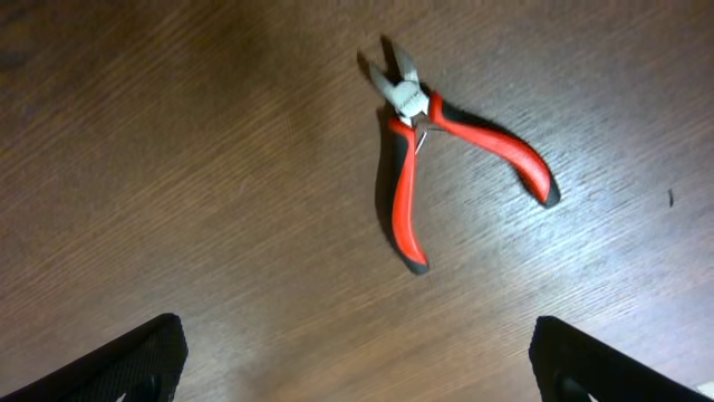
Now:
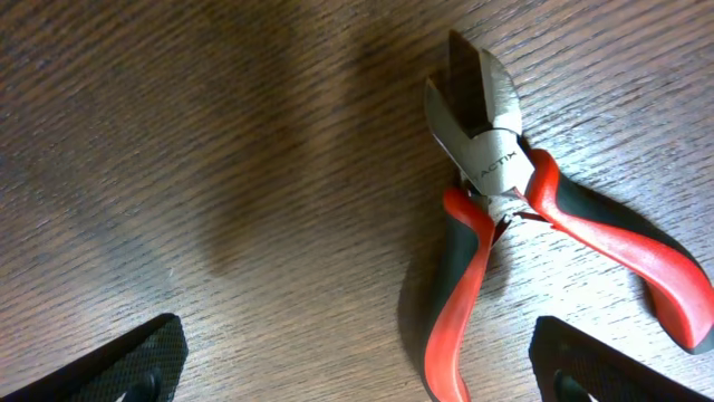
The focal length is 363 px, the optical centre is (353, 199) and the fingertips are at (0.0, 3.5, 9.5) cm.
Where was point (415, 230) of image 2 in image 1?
[378, 146]
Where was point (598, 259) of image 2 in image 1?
[486, 157]
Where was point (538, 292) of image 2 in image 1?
[456, 183]
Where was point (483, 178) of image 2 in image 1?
[404, 107]
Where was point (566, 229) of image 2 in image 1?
[454, 131]
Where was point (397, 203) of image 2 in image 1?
[366, 131]
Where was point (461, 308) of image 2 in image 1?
[406, 183]
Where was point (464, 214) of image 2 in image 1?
[398, 128]
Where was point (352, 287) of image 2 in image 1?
[347, 188]
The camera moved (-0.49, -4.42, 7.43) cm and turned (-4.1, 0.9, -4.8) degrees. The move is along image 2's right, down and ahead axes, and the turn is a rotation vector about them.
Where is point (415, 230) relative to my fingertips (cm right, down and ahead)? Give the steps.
Same point in image 1: (378, 146)
Lens distortion: small
Corrected for the turn = (378, 146) rotated by (4.1, -0.9, 4.8) degrees = (378, 121)
Shift in y = 121 - 230 = -109 px
Pixels from centre = 121 - 199 = -78 px
Depth = (focal length × move down - pixels from centre × move ahead) / shift = (363 × (-4.42) - (-78) × 7.43) / (-109) = (-1604.46 - (-579.54)) / (-109) = -1024.92 / (-109) = 9.4 cm
Right of the camera = (x - centre x) × depth / focal length = (415 - 353) × 9.4 / 363 = 1.6 cm
Down from the camera = (y - centre y) × depth / focal length = (230 - 199) × 9.4 / 363 = 0.8 cm
From the fingertips = (right, down, depth) - fingertips = (1.6, 0.8, 9.4) - (0.0, 3.5, 9.5) = (1.6, -2.7, -0.1) cm
Between the fingers? no
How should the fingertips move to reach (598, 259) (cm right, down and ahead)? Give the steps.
Same point in image 1: (486, 157)
Lens distortion: small
Corrected for the turn = (486, 157) rotated by (4.1, -0.9, 4.8) degrees = (485, 142)
Shift in y = 142 - 259 = -117 px
Pixels from centre = 142 - 199 = -57 px
Depth = (focal length × move down - pixels from centre × move ahead) / shift = (363 × (-4.42) - (-57) × 7.43) / (-117) = (-1604.46 - (-423.51)) / (-117) = -1180.95 / (-117) = 10.1 cm
Right of the camera = (x - centre x) × depth / focal length = (598 - 353) × 10.1 / 363 = 6.8 cm
Down from the camera = (y - centre y) × depth / focal length = (259 - 199) × 10.1 / 363 = 1.7 cm
From the fingertips = (right, down, depth) - fingertips = (6.8, 1.7, 10.1) - (0.0, 3.5, 9.5) = (6.8, -1.8, 0.6) cm
Between the fingers? no
